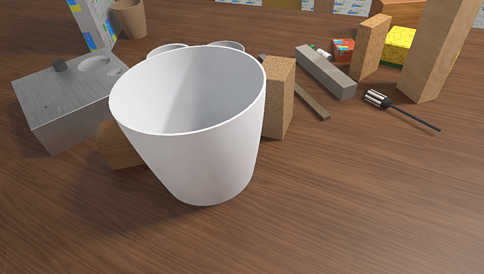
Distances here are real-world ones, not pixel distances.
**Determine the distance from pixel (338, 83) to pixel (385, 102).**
About 7.2 cm

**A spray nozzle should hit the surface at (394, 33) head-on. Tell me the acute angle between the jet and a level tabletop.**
About 90°

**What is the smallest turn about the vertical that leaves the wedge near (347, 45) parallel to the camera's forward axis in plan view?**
About 12°

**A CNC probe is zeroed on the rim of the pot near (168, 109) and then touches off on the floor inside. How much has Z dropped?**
About 12.6 cm

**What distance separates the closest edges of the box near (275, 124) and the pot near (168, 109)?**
About 1.1 cm

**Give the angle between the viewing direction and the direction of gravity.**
About 46°

